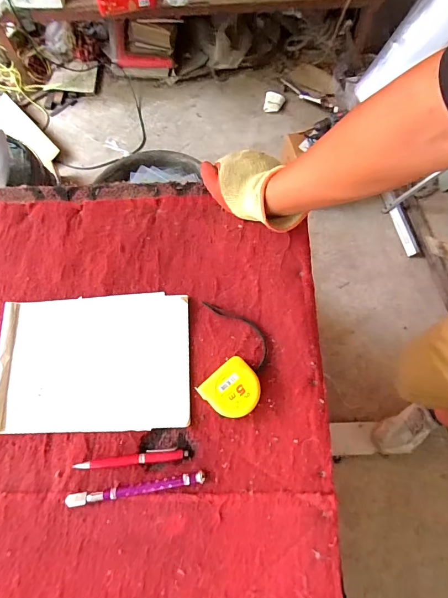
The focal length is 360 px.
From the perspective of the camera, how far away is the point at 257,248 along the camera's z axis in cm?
54.1

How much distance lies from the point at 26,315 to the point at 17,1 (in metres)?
1.606

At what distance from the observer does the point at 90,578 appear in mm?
422

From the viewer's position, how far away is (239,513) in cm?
43.9

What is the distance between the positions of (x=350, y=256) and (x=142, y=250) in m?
1.126

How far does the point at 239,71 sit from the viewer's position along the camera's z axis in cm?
177.8

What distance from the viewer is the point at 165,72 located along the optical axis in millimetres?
1770

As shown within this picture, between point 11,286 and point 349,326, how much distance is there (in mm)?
1154

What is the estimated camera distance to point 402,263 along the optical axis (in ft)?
4.737

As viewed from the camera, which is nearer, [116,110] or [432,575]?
[432,575]

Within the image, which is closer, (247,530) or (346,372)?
(247,530)

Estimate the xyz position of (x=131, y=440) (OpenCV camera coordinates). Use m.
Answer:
(-0.120, 0.182, 0.467)

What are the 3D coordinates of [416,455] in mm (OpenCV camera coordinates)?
(639, 517, 1221)

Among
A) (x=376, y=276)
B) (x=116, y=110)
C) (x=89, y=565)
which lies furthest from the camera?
(x=116, y=110)

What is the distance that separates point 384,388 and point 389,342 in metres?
0.170

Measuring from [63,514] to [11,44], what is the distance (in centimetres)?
207.3

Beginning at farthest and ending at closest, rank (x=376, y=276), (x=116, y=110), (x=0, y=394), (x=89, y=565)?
(x=116, y=110) → (x=376, y=276) → (x=0, y=394) → (x=89, y=565)

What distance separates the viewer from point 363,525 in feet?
3.831

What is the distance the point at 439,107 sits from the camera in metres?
0.281

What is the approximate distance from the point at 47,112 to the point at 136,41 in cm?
56.7

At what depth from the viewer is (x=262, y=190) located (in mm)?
485

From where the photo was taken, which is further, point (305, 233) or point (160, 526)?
point (305, 233)

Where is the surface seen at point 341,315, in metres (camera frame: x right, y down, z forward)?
(0.443, 0.059, 1.362)
